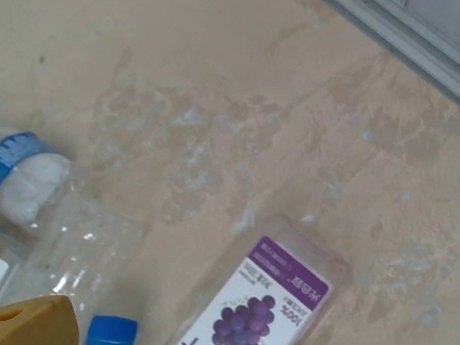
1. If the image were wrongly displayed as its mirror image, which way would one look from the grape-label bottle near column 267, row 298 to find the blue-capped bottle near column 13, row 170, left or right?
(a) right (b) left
a
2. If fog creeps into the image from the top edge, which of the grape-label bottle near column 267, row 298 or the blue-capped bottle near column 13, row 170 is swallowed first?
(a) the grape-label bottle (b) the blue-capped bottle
b
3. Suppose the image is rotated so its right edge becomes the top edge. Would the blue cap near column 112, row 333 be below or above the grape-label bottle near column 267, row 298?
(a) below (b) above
a
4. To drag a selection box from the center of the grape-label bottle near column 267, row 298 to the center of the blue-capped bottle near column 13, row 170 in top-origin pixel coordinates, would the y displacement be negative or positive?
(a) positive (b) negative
b
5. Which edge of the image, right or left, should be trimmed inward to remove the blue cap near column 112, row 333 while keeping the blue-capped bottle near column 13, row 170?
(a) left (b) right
b
